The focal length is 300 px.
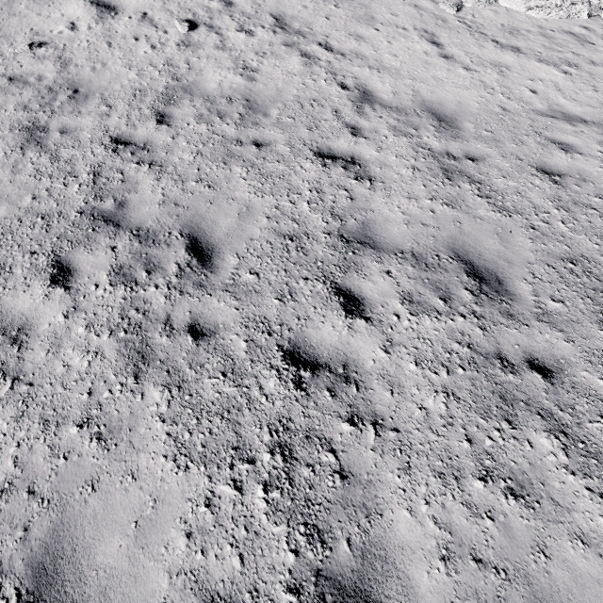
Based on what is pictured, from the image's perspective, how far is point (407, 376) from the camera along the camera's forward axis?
137 inches

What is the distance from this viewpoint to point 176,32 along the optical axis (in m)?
8.40

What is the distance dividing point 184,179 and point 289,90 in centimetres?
365

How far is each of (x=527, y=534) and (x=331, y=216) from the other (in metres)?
4.43

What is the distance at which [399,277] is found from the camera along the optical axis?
4.26 m

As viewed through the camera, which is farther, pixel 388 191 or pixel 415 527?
pixel 388 191

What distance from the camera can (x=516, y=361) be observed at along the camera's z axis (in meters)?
3.55

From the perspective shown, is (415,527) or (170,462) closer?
(415,527)

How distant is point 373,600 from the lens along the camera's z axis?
246cm

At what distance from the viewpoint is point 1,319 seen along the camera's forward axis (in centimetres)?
393

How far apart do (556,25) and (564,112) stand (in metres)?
4.42

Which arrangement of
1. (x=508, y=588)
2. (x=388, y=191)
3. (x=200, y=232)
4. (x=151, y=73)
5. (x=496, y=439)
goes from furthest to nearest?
1. (x=151, y=73)
2. (x=388, y=191)
3. (x=200, y=232)
4. (x=496, y=439)
5. (x=508, y=588)

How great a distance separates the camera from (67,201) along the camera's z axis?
5.19 meters

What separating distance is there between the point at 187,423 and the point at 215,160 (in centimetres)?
474

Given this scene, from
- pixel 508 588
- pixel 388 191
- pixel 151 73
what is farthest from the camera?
pixel 151 73

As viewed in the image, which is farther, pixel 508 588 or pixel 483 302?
pixel 483 302

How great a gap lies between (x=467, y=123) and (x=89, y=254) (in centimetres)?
759

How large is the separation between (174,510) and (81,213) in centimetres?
476

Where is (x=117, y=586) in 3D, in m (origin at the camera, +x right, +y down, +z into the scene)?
(-1.54, 2.38, 2.52)

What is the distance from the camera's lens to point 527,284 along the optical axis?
13.7 feet

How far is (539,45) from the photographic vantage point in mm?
8094

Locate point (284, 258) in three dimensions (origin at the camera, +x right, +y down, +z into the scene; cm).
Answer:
(-26, -64, 447)

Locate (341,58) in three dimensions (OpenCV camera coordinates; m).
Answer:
(1.02, -6.20, 7.70)
